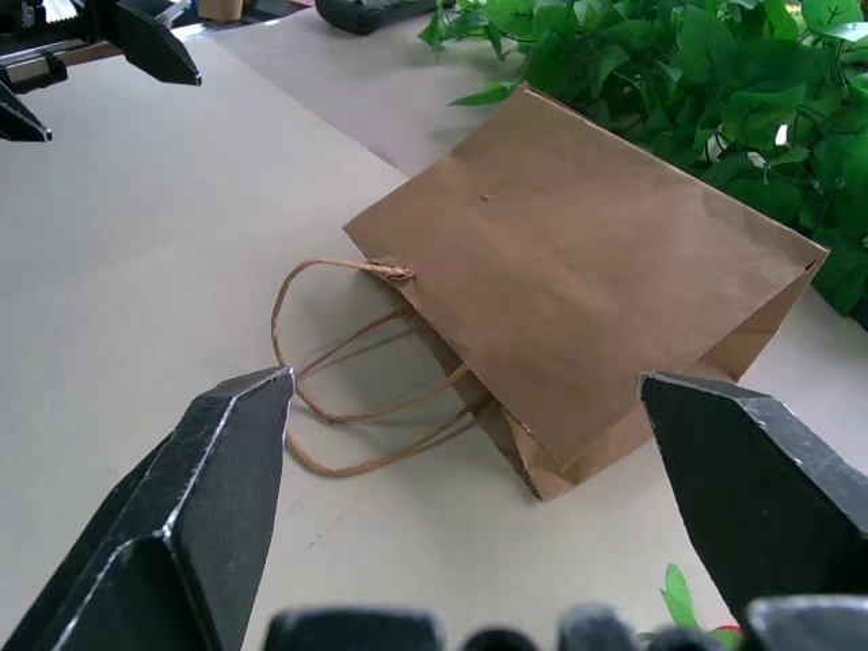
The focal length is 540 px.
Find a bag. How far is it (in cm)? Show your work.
Location: (564, 265)
Endpoints: (449, 375), (696, 179)
Size in the image = √((696 - 449)² + (375 - 179)²) = 315 px
Actual size ≈ 15.7 cm
Depth = focal length × actual size / size in the image = 540 × 15.7 / 315 = 26.9 cm
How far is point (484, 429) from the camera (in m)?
0.266
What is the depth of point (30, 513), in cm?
23.5
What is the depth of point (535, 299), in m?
0.257
